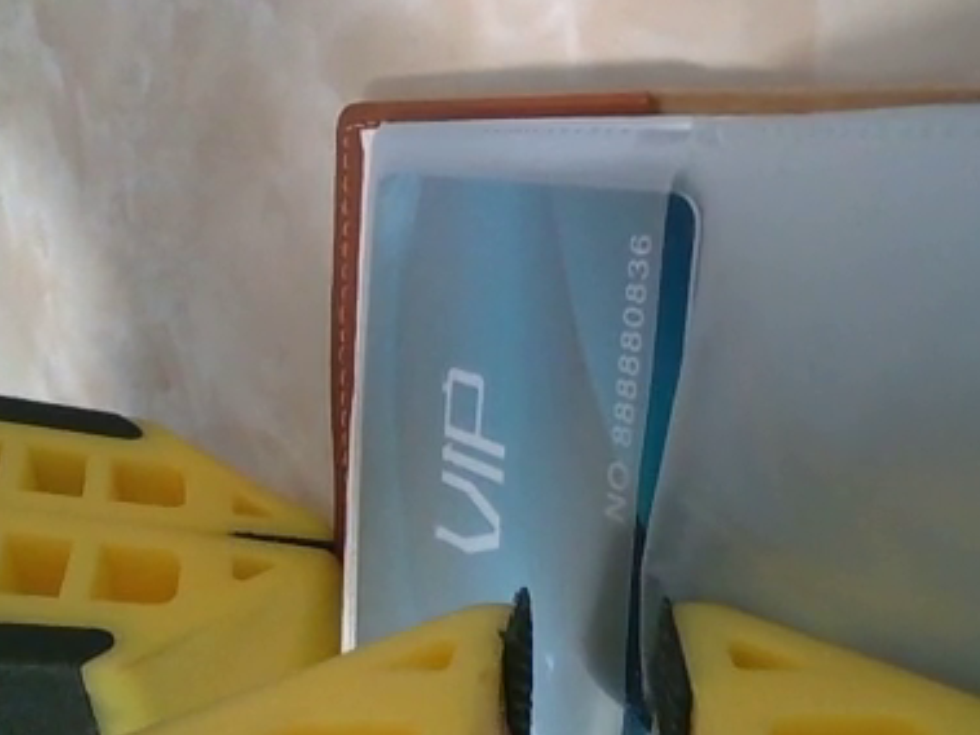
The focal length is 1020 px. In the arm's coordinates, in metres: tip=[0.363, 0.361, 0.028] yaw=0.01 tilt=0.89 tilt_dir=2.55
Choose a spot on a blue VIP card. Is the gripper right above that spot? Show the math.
Blue VIP card: pixel (526, 309)
Where the gripper would land: (635, 639)
Error right in the image ≈ -0.017 m
Error up in the image ≈ 0.031 m
Image right, in the arm's axes = (cos(yaw), sin(yaw)) = (cos(0.01), sin(0.01)) = (1.000, 0.010)
Image up, in the arm's axes = (-sin(yaw), cos(yaw)) = (-0.010, 1.000)
Move = error right × image right + error up × image up = -0.017 × (1.000, 0.010) + 0.031 × (-0.010, 1.000) = (-0.017, 0.031) m
New position = tip + move = (0.363, 0.361) + (-0.017, 0.031) = (0.346, 0.392) m
Distance to move = √((-0.017)² + 0.031²) = 0.035 m
Lined up (within 0.02 m)? 0.035 ≥ 0.02, so no
